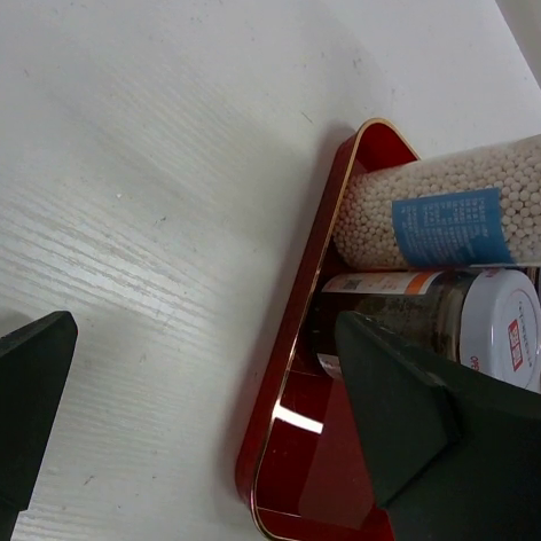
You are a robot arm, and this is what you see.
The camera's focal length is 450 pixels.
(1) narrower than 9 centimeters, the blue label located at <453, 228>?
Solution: yes
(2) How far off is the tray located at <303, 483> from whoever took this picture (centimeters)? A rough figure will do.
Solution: Somewhere near 25 centimeters.
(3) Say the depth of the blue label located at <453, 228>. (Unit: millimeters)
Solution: The depth is 203 millimeters.
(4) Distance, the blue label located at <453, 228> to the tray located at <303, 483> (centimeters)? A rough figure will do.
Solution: About 16 centimeters.
